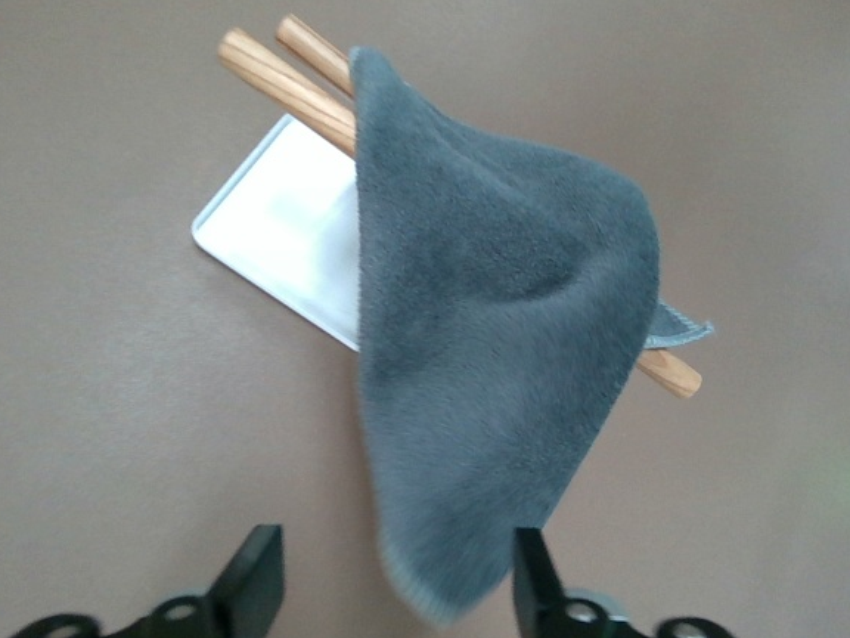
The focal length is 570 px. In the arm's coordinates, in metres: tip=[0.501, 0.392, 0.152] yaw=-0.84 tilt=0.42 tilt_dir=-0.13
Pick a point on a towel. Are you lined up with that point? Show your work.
Towel: pixel (503, 356)
Going straight down, the gripper lands at: (324, 501)
Gap right in the image ~ 0.046 m
Gap up in the image ~ 0.061 m
Image right, in the arm's axes = (cos(yaw), sin(yaw)) = (cos(-0.84), sin(-0.84)) = (0.667, -0.745)
Image up, in the arm's axes = (-sin(yaw), cos(yaw)) = (0.745, 0.667)
Move = gap right * image right + gap up * image up = 0.046 * (0.667, -0.745) + 0.061 * (0.745, 0.667) = (0.076, 0.006) m
Target = tip + move = (0.501, 0.392) + (0.076, 0.006) = (0.577, 0.398) m
Distance to move = sqrt(0.076**2 + 0.006**2) = 0.076 m
Lined up (within 0.02 m)? 0.076 >= 0.02, so no
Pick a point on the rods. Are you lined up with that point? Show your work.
Rods: pixel (275, 76)
Going straight down, the gripper lands at: (324, 501)
Gap right in the image ~ -0.037 m
Gap up in the image ~ 0.162 m
Image right, in the arm's axes = (cos(yaw), sin(yaw)) = (cos(-0.84), sin(-0.84)) = (0.667, -0.745)
Image up, in the arm's axes = (-sin(yaw), cos(yaw)) = (0.745, 0.667)
Move = gap right * image right + gap up * image up = -0.037 * (0.667, -0.745) + 0.162 * (0.745, 0.667) = (0.096, 0.136) m
Target = tip + move = (0.501, 0.392) + (0.096, 0.136) = (0.597, 0.528) m
Distance to move = sqrt(0.096**2 + 0.136**2) = 0.166 m
Lined up (within 0.02 m)? 0.166 >= 0.02, so no
